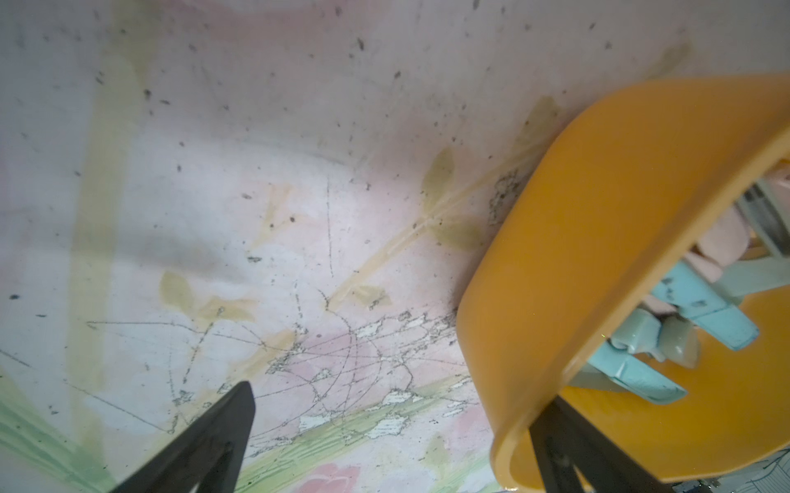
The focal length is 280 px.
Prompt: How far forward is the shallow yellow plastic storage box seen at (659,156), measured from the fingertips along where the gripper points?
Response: 0.3 in

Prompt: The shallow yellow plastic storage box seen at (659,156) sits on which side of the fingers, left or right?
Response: Right

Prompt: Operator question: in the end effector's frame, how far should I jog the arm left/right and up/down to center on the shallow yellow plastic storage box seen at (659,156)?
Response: 2.6 in to the right, 2.9 in up

